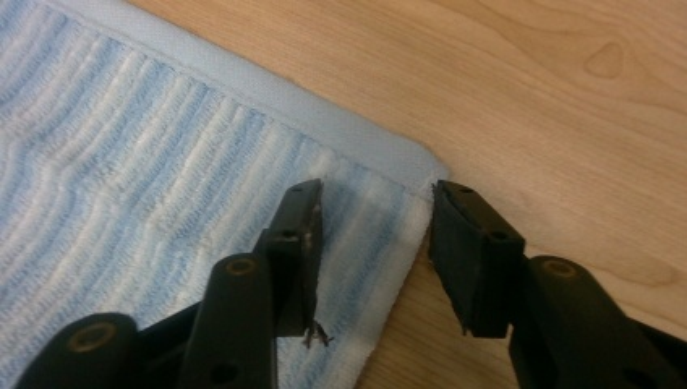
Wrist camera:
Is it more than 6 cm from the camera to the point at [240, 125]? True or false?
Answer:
true
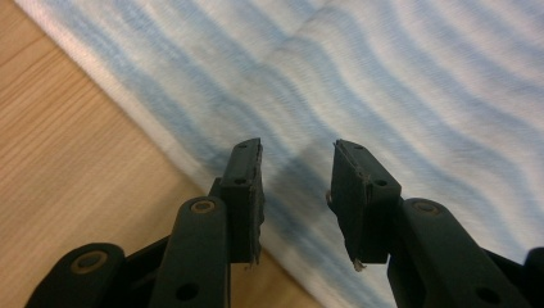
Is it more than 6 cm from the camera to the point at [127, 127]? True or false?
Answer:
true
